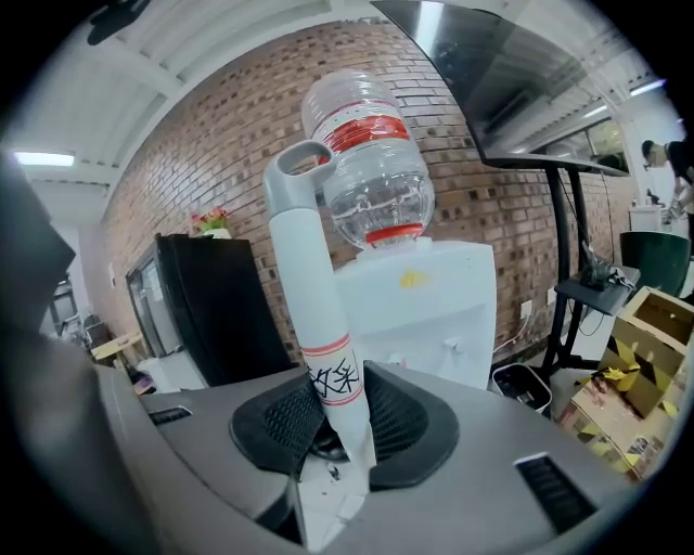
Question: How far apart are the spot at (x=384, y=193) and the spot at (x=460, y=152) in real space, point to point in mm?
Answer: 651 mm.

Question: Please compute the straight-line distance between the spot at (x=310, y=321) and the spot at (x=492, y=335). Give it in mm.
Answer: 377 mm.

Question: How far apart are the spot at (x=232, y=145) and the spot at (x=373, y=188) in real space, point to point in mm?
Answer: 893 mm.

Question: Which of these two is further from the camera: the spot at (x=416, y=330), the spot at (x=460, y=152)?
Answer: The spot at (x=460, y=152).

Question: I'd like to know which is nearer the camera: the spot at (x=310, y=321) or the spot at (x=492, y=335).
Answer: The spot at (x=310, y=321).

